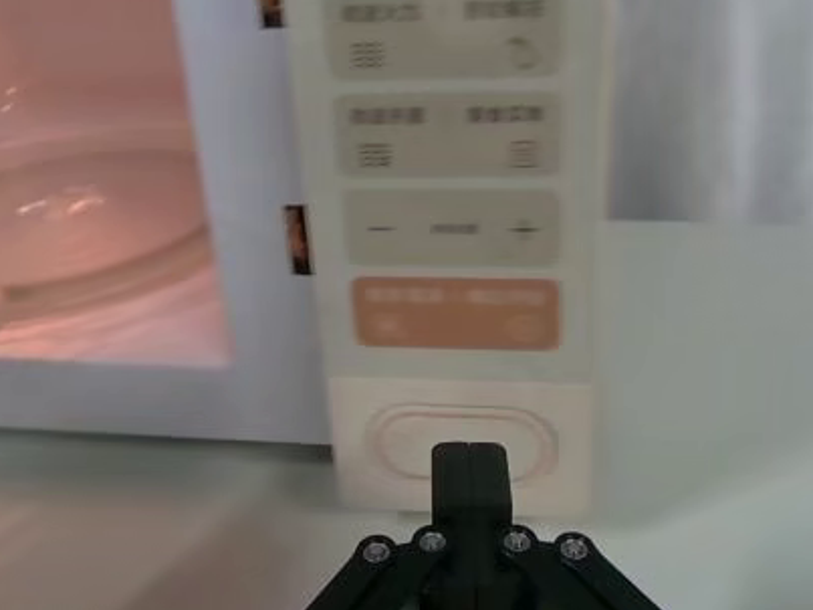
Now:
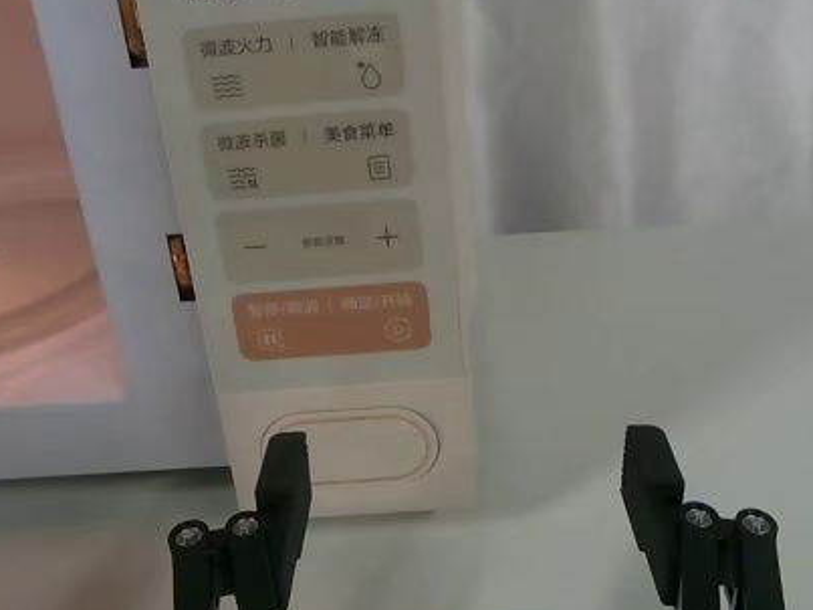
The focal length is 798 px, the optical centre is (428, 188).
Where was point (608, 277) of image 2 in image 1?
[727, 277]
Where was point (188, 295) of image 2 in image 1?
[303, 269]
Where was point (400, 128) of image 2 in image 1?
[550, 112]
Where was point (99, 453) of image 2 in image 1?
[199, 418]
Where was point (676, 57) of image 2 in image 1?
out of view
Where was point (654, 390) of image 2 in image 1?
[779, 408]
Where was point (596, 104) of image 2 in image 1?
[720, 88]
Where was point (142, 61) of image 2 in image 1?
[275, 22]
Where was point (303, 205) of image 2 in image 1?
[436, 188]
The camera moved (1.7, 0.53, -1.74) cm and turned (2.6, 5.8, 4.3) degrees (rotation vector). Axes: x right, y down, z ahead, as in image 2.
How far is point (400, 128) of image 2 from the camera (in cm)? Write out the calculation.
Match in image 1: (550, 112)
Lens distortion: small
With the camera's turn undone = (550, 112) rotated by (-2.6, -5.8, -4.3) degrees = (464, 143)
Shift in x = 464 - 400 = 64 px
Pixels from centre = 464 - 428 = 36 px
Depth = (focal length · move right - pixels from centre · move ahead) / shift = (798 · 1.7 - 36 · (-1.74)) / 64 = (1356.6 - (-62.64)) / 64 = 1419.24 / 64 = 22.2 cm
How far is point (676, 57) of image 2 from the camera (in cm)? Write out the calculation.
Match in image 1: out of view, so can't triangulate
Estimated depth ≈ 55.9 cm
